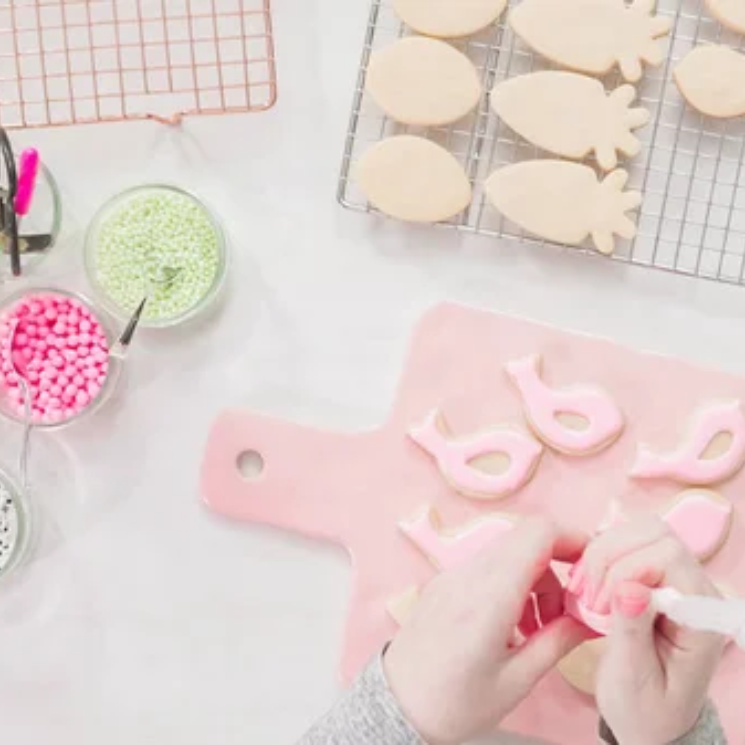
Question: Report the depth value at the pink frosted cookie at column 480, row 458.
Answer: 114.8 centimetres

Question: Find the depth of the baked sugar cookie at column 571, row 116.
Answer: 113.0 centimetres

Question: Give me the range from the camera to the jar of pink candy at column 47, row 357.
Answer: 114.1 centimetres

